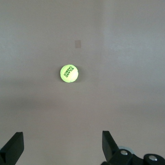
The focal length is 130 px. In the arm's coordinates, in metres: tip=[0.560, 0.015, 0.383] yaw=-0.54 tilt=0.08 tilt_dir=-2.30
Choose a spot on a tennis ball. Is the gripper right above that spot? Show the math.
Tennis ball: at (69, 74)
Going straight down, the gripper lands at: (71, 82)
Gap right in the picture: about -0.004 m
Gap up in the picture: about 0.042 m
Picture right, in the arm's axes = (cos(yaw), sin(yaw)) = (cos(-0.54), sin(-0.54)) = (0.858, -0.514)
Picture up, in the arm's axes = (-sin(yaw), cos(yaw)) = (0.514, 0.858)
Move = gap right * picture right + gap up * picture up = -0.004 * (0.858, -0.514) + 0.042 * (0.514, 0.858) = (0.018, 0.038) m
New position = tip + move = (0.560, 0.015) + (0.018, 0.038) = (0.578, 0.053) m
Length of the move = sqrt(0.018^2 + 0.038^2) = 0.042 m
Lined up (within 0.02 m)? 0.042 >= 0.02, so no
